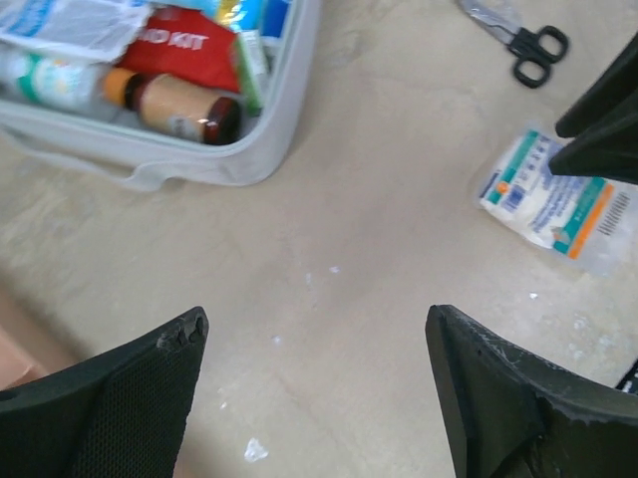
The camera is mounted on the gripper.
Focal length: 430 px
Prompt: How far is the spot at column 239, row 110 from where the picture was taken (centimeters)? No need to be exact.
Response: 34cm.

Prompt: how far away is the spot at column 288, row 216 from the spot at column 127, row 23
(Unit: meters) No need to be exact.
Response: 0.19m.

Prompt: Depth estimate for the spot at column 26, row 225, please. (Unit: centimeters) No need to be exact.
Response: 36cm.

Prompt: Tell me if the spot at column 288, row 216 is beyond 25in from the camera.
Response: No.

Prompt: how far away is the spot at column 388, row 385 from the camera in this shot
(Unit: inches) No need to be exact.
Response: 13in.

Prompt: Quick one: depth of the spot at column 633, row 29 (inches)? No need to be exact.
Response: 15in.

